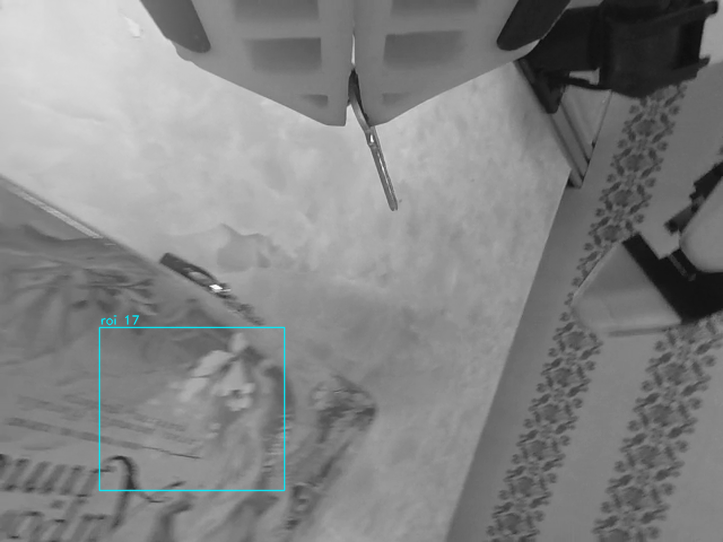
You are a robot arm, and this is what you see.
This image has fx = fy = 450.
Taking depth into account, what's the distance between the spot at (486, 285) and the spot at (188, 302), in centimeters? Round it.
around 45 cm
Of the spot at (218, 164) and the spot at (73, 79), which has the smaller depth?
the spot at (73, 79)
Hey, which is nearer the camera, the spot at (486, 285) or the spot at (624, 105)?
the spot at (486, 285)
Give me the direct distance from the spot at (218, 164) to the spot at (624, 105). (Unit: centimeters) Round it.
around 73 cm
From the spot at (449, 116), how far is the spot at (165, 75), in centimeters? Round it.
around 26 cm
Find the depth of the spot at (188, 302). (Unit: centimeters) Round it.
around 16 cm
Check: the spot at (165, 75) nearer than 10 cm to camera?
no
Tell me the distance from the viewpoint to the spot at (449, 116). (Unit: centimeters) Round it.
around 40 cm
